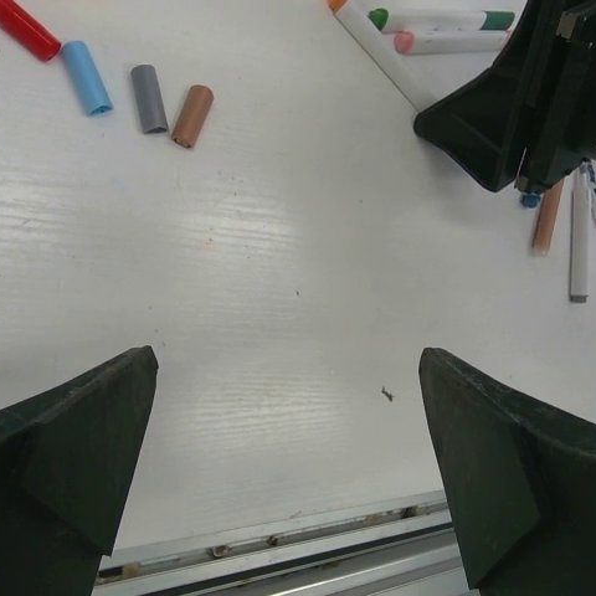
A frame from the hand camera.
<question>How far the fingers are from the metal rail @ (279,540)? No need to be exact. Reply in plain English.</question>
<answer>The metal rail @ (279,540) is 20 cm away.</answer>
